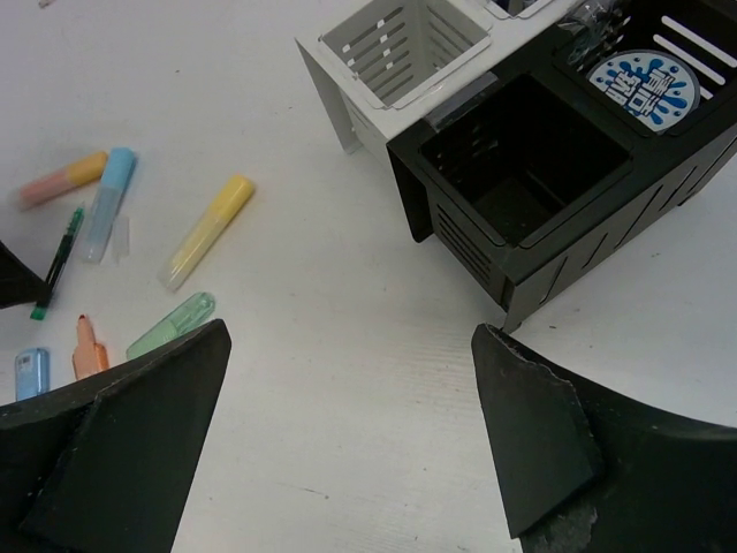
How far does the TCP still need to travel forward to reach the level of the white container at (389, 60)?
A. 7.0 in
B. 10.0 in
B
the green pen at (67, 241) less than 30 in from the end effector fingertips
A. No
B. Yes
B
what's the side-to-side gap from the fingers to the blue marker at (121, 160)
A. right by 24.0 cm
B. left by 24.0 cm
B
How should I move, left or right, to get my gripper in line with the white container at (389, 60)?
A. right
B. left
A
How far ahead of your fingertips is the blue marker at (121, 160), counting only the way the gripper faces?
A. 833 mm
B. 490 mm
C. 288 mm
C
